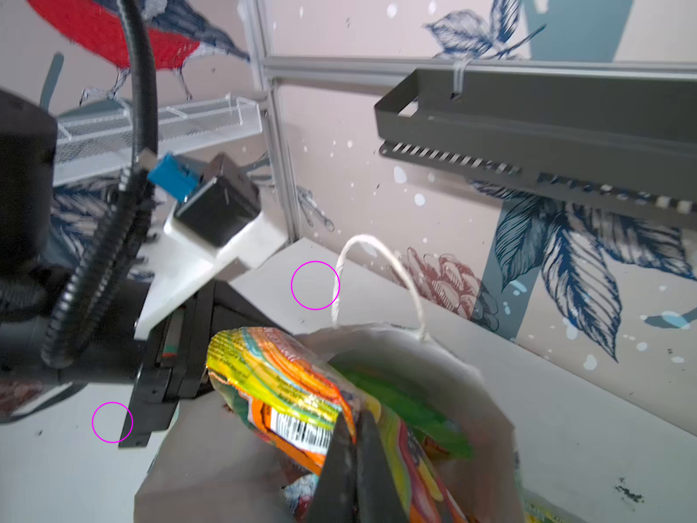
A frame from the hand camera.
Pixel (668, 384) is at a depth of 428 mm.
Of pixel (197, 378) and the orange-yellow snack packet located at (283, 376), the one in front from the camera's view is the orange-yellow snack packet located at (283, 376).
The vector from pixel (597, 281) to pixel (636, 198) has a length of 227 mm.
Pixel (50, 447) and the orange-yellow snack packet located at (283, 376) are 585 mm apart.
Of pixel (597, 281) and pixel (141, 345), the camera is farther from pixel (597, 281).
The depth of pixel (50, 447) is 452 mm.
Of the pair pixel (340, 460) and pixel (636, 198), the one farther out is pixel (636, 198).
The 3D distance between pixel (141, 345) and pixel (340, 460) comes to 142 mm.
